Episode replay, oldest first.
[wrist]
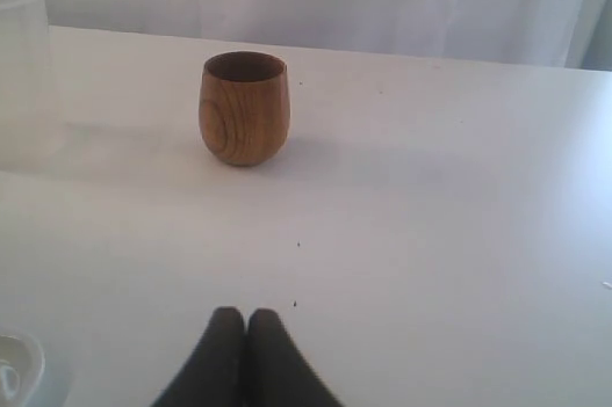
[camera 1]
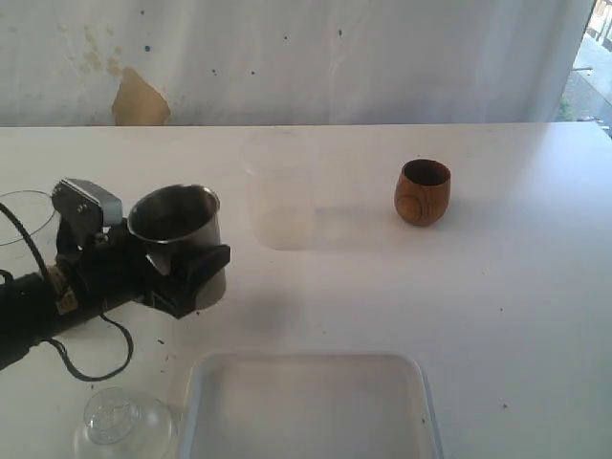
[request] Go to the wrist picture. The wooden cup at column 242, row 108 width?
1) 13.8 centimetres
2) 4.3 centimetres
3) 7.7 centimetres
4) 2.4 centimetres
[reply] 3
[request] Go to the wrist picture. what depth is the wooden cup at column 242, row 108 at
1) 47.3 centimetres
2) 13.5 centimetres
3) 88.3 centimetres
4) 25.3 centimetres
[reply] 1
